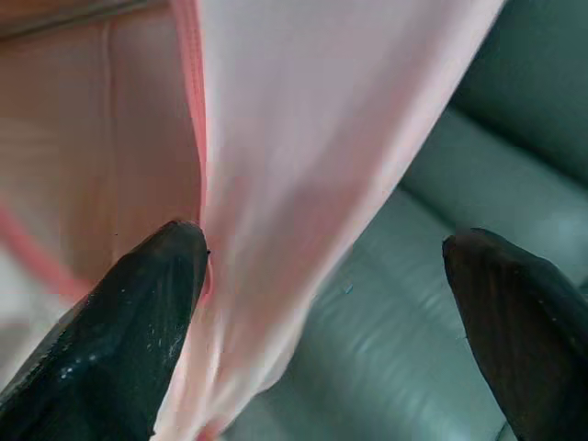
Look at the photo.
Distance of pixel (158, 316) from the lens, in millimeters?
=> 73
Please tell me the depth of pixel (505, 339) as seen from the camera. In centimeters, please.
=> 7.5
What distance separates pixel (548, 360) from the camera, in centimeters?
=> 6.5
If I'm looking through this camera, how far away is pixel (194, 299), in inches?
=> 3.8
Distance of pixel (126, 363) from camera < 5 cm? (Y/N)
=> N
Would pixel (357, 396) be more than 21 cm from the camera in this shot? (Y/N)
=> Y
